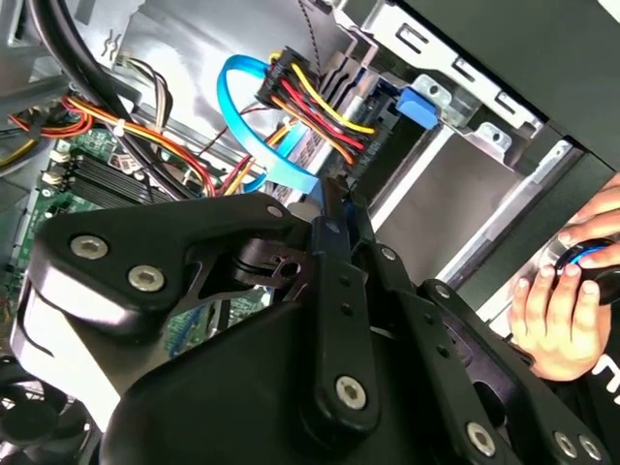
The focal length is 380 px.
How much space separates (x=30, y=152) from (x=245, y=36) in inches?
7.16

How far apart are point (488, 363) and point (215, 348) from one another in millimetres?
72

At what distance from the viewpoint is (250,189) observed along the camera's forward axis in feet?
0.872

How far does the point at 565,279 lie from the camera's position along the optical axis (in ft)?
1.209

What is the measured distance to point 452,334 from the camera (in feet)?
0.361

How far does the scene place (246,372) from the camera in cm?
6.8

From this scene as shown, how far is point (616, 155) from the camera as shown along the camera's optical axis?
153 millimetres

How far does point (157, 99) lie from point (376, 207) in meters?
0.157

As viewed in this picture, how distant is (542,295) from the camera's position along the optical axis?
38.4cm

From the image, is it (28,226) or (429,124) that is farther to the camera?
(28,226)

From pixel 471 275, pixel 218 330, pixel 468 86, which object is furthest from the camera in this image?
pixel 218 330

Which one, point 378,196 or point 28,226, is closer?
point 378,196

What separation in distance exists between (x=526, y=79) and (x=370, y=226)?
78 mm

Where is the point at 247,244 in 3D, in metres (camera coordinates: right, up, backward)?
(-0.017, -0.004, -0.106)

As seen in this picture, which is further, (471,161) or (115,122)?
(471,161)

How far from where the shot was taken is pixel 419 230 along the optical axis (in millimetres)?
263

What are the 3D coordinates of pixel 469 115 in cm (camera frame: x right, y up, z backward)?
(6.7, 4.8, -15.9)

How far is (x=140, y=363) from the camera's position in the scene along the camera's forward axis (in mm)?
67

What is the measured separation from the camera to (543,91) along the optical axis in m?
0.140

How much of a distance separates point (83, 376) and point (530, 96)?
0.528ft

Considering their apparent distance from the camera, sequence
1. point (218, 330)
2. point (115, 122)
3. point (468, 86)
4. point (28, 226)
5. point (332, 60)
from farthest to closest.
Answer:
point (28, 226), point (218, 330), point (332, 60), point (115, 122), point (468, 86)

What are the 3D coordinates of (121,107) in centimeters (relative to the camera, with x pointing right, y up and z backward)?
(-10.4, 6.8, -21.0)
